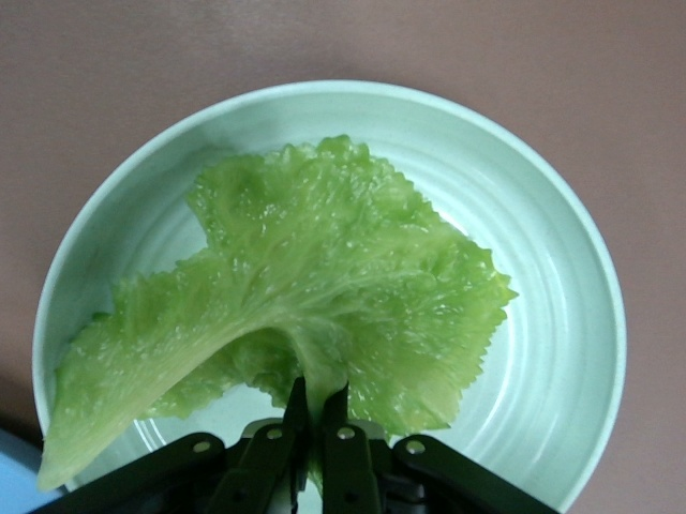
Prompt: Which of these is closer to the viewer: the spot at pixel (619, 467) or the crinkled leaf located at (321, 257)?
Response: The crinkled leaf located at (321, 257)

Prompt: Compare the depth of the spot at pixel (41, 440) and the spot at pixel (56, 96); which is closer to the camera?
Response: The spot at pixel (56, 96)

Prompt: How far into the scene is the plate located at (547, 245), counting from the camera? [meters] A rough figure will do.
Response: 0.15 m

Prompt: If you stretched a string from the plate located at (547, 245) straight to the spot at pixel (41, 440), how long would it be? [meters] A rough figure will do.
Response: 0.21 m

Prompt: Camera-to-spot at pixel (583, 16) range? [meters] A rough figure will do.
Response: 0.14 m

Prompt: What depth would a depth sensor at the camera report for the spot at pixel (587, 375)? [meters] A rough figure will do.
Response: 0.15 m

